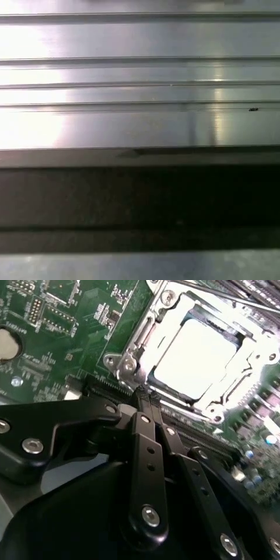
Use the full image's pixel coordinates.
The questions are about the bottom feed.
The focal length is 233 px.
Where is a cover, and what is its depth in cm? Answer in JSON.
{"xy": [226, 393], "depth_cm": 16.4}
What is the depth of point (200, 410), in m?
0.173
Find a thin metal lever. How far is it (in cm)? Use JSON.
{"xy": [231, 299], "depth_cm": 13.6}
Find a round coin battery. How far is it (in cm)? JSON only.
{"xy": [1, 345], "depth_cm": 14.7}
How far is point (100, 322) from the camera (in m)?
0.145
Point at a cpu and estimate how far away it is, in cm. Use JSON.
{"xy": [195, 357], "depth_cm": 14.8}
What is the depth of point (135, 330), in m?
0.144
